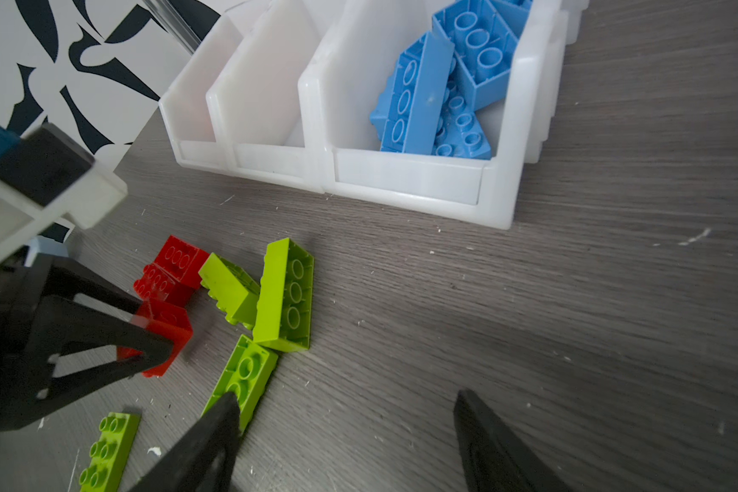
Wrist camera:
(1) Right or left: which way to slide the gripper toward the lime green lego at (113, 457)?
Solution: That's left.
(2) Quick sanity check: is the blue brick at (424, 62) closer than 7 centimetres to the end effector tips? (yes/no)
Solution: no
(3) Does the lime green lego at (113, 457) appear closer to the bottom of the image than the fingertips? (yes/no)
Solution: Yes.
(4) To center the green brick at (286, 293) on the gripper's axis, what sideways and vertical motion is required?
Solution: Move 3.8 centimetres left and 2.2 centimetres down.
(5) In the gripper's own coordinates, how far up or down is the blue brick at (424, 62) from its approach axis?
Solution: Move the gripper 9.9 centimetres up.
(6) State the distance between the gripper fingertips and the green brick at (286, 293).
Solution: The green brick at (286, 293) is 9.8 centimetres away.
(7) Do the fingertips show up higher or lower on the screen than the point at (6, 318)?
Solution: In the camera image, the fingertips appear lower than the point at (6, 318).
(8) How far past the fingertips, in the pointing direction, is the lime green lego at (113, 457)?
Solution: 6.4 centimetres.
